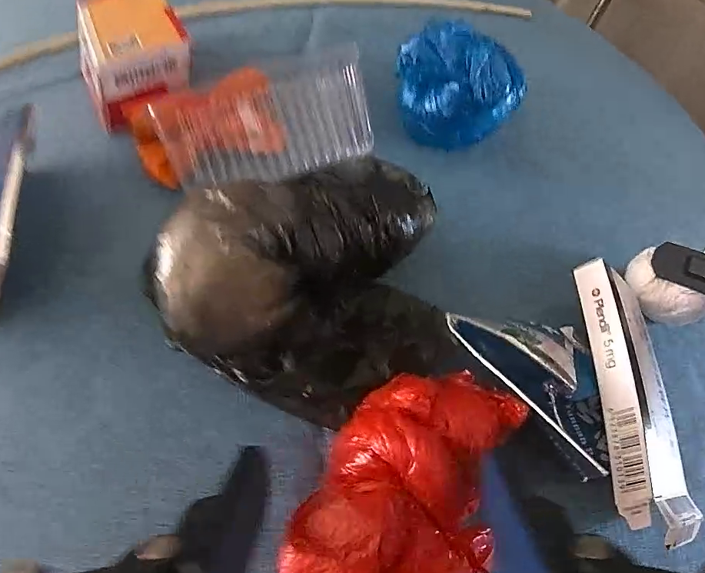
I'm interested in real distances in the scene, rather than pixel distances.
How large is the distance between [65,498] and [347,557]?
0.091 metres

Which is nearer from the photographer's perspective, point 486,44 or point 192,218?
point 192,218

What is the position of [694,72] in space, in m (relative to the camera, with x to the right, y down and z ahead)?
(0.638, -0.429, 0.658)

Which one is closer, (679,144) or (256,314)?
(256,314)

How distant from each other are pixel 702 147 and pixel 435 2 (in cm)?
28.5

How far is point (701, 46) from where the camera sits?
606 millimetres

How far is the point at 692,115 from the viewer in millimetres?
745

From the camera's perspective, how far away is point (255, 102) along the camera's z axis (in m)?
0.194

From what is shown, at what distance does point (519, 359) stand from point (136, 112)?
7.04 inches

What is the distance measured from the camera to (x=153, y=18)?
0.183 meters

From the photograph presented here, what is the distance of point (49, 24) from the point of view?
9.97 inches

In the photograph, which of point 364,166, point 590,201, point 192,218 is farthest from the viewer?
point 590,201

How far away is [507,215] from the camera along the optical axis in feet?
0.712

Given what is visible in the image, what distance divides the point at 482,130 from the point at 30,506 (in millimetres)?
244

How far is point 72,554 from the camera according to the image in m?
0.106

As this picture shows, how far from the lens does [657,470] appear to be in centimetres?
12.8

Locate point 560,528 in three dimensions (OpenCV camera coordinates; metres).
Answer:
(0.039, 0.045, 0.075)

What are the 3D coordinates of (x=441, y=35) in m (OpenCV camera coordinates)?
(0.041, -0.119, 0.199)

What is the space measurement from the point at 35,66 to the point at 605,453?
14.03 inches

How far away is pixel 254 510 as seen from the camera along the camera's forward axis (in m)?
0.092

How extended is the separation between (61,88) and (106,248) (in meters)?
0.129

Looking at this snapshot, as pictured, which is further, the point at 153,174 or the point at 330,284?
the point at 153,174

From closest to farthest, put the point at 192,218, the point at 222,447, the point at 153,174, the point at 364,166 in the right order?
the point at 192,218, the point at 222,447, the point at 364,166, the point at 153,174
